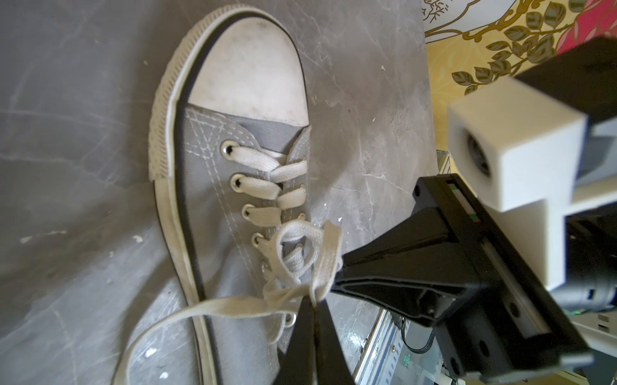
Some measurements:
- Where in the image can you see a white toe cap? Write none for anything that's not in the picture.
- (248, 73)
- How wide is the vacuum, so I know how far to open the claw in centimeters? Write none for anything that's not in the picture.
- none
